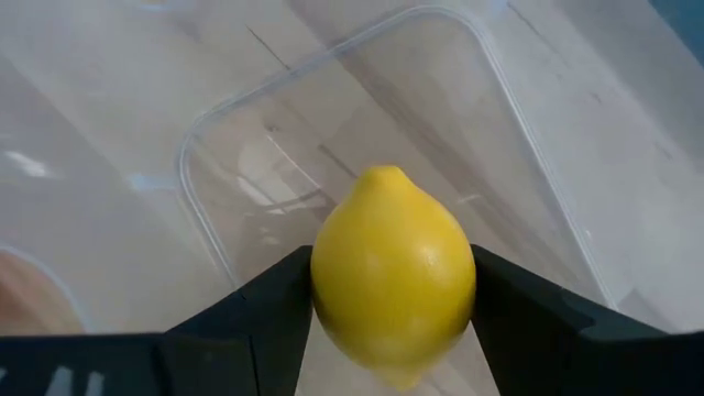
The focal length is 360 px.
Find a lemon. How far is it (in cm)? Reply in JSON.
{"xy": [392, 262], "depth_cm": 7.9}
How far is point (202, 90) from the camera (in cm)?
12.9
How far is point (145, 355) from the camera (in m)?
0.04
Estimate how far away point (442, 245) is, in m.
0.08
